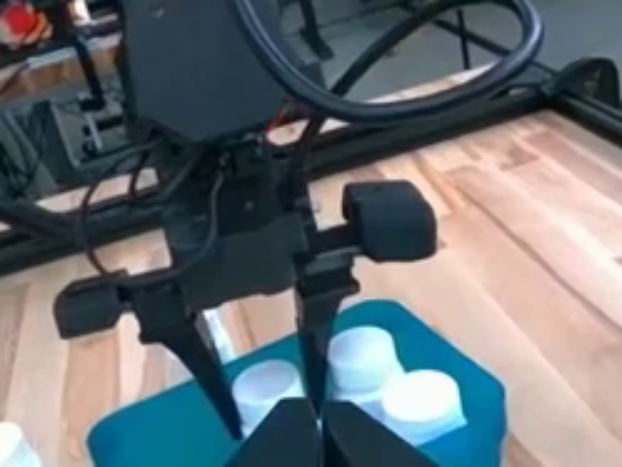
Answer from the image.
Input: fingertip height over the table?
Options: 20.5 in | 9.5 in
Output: 9.5 in
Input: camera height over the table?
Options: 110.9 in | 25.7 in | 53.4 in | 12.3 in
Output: 12.3 in
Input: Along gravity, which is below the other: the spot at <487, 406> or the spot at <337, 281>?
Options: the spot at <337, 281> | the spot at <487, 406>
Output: the spot at <487, 406>
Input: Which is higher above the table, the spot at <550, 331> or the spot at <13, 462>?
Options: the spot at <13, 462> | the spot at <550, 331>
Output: the spot at <13, 462>
